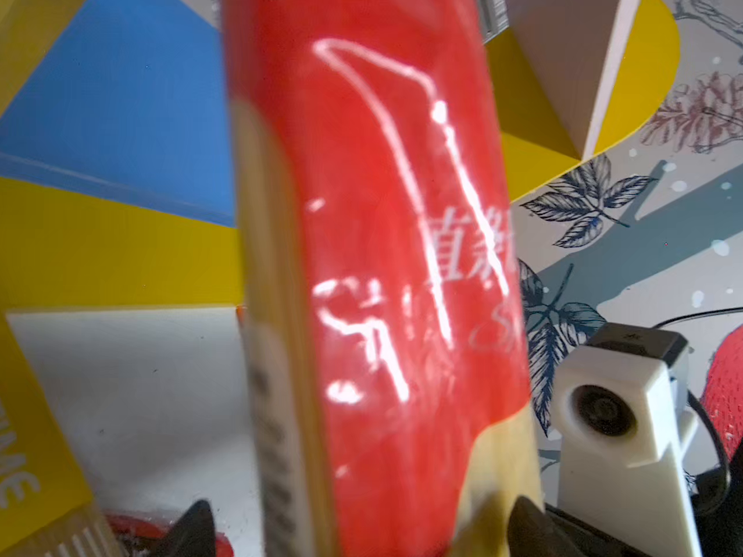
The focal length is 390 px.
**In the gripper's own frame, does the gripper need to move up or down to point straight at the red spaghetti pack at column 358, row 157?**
up

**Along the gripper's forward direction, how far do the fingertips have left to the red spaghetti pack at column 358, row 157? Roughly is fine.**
roughly 0.01 meters

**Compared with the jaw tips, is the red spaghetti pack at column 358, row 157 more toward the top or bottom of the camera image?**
top

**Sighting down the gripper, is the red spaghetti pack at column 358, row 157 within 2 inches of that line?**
no

